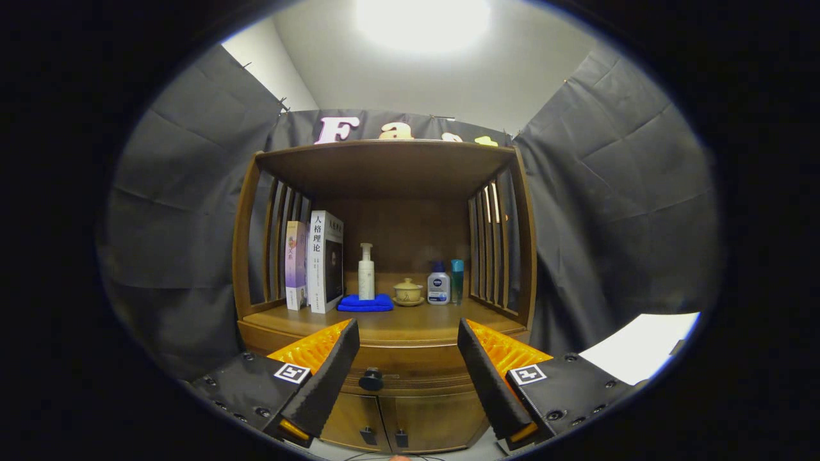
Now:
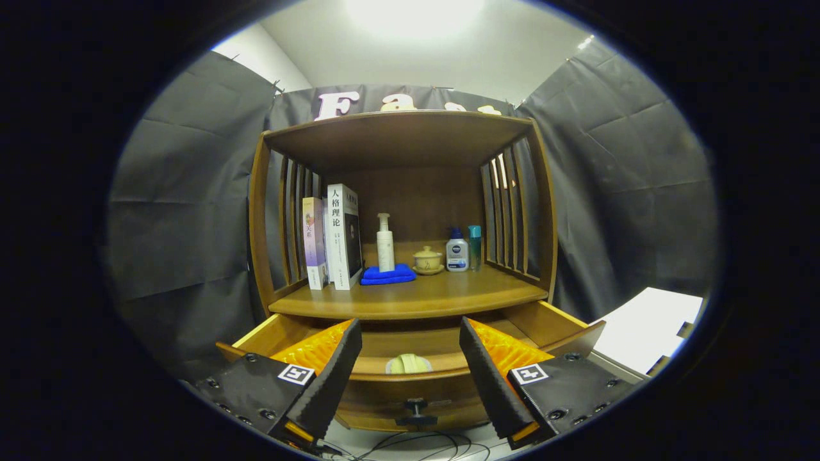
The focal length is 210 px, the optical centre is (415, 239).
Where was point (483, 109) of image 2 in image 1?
[480, 140]
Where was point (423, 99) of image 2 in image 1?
[421, 128]
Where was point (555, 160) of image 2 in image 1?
[549, 192]
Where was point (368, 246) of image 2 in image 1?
[350, 274]
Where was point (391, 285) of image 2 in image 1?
[368, 313]
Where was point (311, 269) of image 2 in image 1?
[290, 290]
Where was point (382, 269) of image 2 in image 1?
[361, 297]
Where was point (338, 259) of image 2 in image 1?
[316, 283]
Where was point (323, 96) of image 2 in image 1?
[325, 119]
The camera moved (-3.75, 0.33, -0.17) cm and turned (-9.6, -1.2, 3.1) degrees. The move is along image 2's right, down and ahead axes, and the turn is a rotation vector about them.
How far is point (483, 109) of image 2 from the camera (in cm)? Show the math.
Match in image 1: (480, 140)
Lens distortion: too large to triangulate
Depth by eye ≈ 116.5 cm
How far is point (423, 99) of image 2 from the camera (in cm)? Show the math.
Match in image 1: (421, 128)
Lens distortion: too large to triangulate
Depth by eye ≈ 104.1 cm
